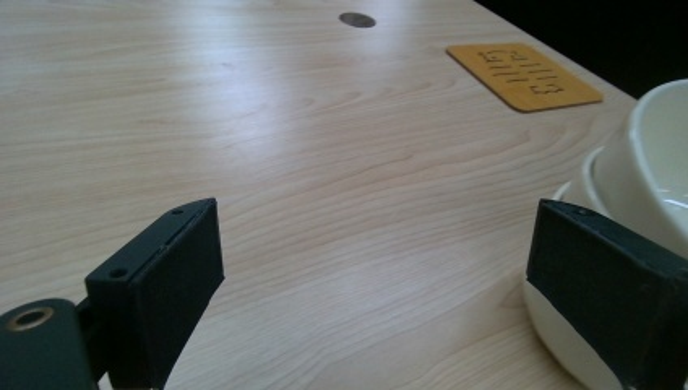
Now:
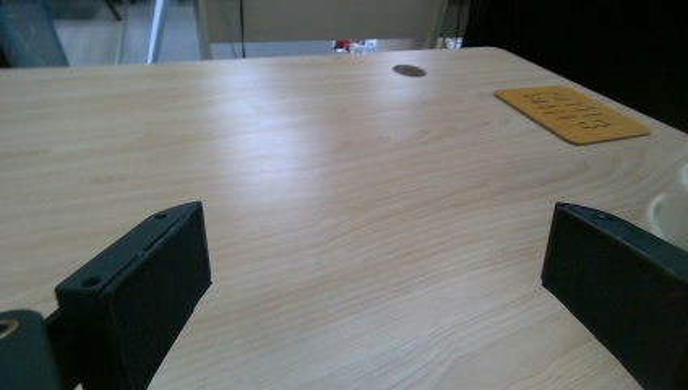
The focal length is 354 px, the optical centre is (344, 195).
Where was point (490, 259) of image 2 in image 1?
[395, 245]
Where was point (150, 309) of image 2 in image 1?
on the gripper
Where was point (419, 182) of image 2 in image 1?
[336, 154]
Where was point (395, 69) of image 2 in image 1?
[341, 17]
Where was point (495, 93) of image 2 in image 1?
[447, 49]
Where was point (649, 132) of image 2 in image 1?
[602, 99]
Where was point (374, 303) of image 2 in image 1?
[249, 298]
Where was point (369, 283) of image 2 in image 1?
[249, 275]
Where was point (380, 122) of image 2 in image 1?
[308, 81]
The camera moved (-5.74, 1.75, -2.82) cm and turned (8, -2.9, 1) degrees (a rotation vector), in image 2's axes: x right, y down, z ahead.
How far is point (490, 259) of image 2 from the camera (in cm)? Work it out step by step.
Same point in image 1: (395, 245)
Lens distortion: small
Without the rotation = (395, 245) rotated by (-8, 2.9, -1) degrees = (417, 296)
Parallax in x = 417 - 490 = -73 px
Pixels from centre = 417 - 344 = 73 px
Depth = (focal length * move right - pixels from centre * move ahead) / parallax = (354 * (-5.74) - 73 * (-2.82)) / (-73) = (-2031.96 - (-205.86)) / (-73) = -1826.1 / (-73) = 25.0 cm
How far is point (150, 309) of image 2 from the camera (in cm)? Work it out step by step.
Same point in image 1: it moves with the camera, so can't triangulate
Estimated depth: about 6.7 cm
